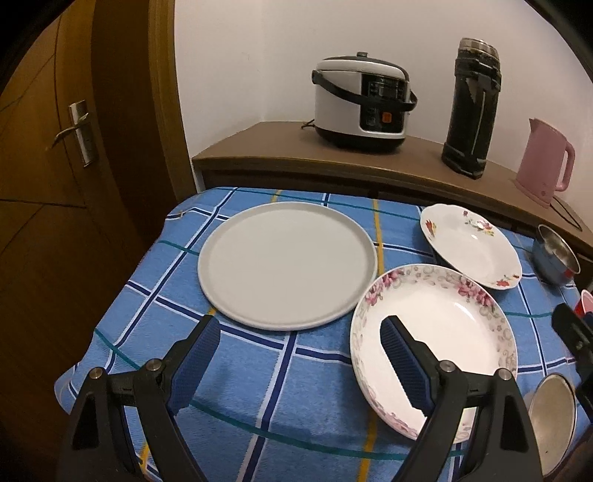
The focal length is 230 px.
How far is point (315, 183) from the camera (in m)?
0.403
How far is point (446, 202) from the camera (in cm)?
35.3
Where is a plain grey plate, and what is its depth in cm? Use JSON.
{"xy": [281, 265], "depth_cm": 24.9}
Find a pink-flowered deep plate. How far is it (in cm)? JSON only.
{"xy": [447, 312], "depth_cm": 19.3}
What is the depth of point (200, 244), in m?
0.279
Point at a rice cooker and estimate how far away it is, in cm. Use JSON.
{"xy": [365, 99], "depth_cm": 32.8}
